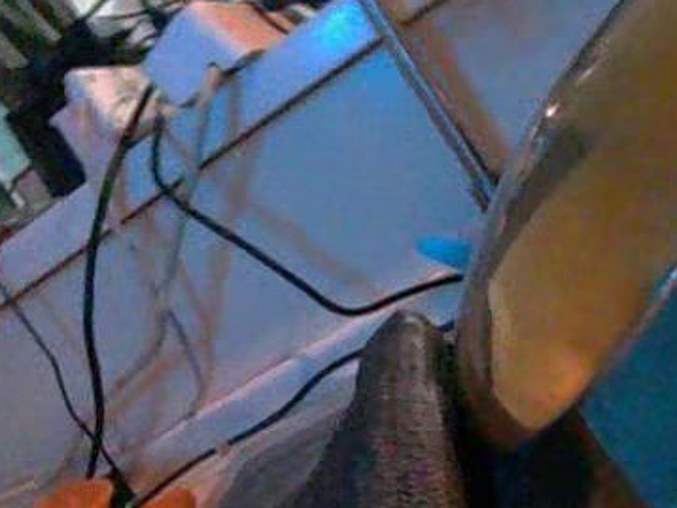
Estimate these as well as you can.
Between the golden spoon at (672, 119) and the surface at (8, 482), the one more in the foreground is the golden spoon at (672, 119).
